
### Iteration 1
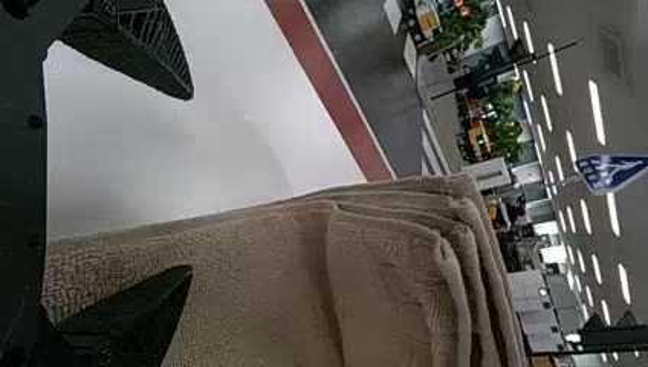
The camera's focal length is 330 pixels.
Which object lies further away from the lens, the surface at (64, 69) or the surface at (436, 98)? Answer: The surface at (436, 98)
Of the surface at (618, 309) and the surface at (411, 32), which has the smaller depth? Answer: The surface at (618, 309)

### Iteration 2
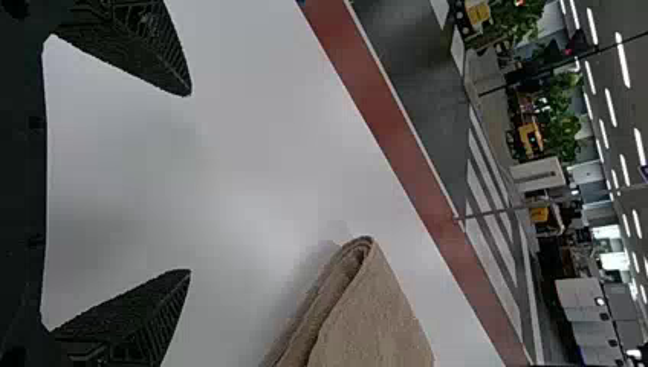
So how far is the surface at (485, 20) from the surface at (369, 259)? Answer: 918 cm
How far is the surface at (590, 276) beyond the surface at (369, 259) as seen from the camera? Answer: 619 cm
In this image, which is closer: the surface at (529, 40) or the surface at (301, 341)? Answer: The surface at (301, 341)
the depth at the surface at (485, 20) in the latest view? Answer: 774 cm
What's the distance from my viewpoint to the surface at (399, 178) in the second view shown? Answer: 261 cm
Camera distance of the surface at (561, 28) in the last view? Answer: 754 cm
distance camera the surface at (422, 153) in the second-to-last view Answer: 502 cm
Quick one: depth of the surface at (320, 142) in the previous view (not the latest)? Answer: 42 cm
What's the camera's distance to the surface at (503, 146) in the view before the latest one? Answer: 805 cm
